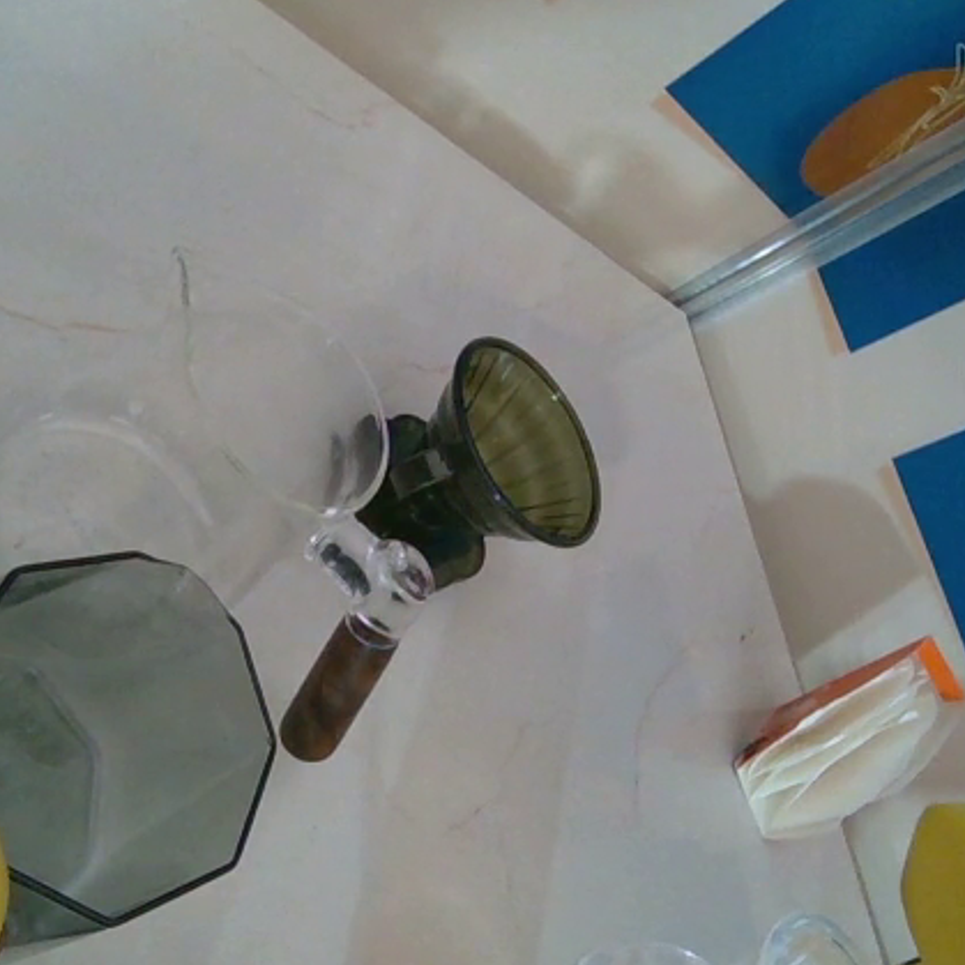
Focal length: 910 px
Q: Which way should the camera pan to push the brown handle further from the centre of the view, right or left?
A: right
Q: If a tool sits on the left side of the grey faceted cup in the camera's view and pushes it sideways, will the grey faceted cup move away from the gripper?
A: no
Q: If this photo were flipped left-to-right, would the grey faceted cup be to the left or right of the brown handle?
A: right
